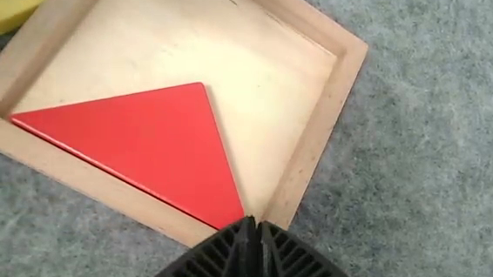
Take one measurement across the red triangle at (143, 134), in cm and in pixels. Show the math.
Physical size ≈ 3.9 cm
Edges: (121, 178), (167, 88)
Size in pixels = √((167 - 121)² + (178 - 88)²) = 101 px
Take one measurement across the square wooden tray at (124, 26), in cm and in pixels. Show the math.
Physical size ≈ 12.4 cm
Edges: (36, 13), (320, 155)
Size in pixels = √((320 - 36)² + (155 - 13)²) = 318 px
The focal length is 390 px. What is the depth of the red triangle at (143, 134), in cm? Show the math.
Depth = focal length × physical size / size in pixels = 390 × 3.9 / 101 = 15.1 cm
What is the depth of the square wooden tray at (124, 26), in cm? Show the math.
Depth = focal length × physical size / size in pixels = 390 × 12.4 / 318 = 15.2 cm
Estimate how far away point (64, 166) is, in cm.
13.9
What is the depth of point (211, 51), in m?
0.173
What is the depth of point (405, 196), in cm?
19.1
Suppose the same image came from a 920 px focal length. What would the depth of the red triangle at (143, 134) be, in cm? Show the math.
Depth = focal length × physical size / size in pixels = 920 × 3.9 / 101 = 35.5 cm
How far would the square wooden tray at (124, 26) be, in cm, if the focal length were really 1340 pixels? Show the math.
Depth = focal length × physical size / size in pixels = 1340 × 12.4 / 318 = 52.3 cm
